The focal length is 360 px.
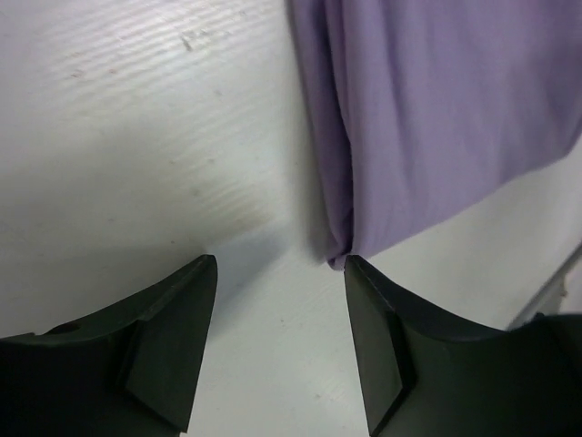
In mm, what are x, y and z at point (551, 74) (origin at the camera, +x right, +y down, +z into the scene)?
(161, -93, 219)

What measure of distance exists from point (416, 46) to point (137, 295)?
5.32 inches

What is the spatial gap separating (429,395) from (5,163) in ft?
0.381

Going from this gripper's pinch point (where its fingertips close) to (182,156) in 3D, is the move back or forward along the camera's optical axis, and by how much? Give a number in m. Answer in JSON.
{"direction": "back", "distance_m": 0.026}

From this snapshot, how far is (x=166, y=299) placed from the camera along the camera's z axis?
0.097 metres

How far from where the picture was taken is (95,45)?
0.097 meters

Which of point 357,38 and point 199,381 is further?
point 199,381

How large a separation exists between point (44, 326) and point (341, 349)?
6.72 inches

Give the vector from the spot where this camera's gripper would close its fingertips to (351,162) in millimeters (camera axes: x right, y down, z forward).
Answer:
(32, -43, 8)

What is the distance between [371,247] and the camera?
0.551 feet

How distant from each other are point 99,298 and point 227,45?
98 mm

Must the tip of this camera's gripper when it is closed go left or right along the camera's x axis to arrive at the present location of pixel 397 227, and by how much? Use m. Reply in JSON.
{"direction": "right", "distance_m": 0.056}

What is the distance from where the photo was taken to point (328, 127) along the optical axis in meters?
0.149

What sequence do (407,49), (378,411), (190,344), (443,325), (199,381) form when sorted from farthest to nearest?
(199,381) > (407,49) > (190,344) > (378,411) > (443,325)

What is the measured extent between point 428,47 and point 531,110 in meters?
0.122

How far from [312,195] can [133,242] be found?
0.262 feet

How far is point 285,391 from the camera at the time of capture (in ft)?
0.703

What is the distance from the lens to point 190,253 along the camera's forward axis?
139 millimetres

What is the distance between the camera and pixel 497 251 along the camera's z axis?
1.098 feet

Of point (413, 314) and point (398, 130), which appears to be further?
point (398, 130)

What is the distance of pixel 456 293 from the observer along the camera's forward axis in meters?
0.314

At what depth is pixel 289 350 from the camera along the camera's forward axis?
201 mm

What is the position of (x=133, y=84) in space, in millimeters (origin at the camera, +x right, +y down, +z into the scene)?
(-48, -42, 106)

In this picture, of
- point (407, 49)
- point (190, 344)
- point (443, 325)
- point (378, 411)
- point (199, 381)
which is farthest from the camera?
point (199, 381)

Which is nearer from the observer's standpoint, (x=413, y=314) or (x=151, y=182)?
(x=413, y=314)

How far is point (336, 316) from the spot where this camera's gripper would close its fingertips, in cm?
8.4

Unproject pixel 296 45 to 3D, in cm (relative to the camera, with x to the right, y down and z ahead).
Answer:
(0.1, -6.7, 13.3)
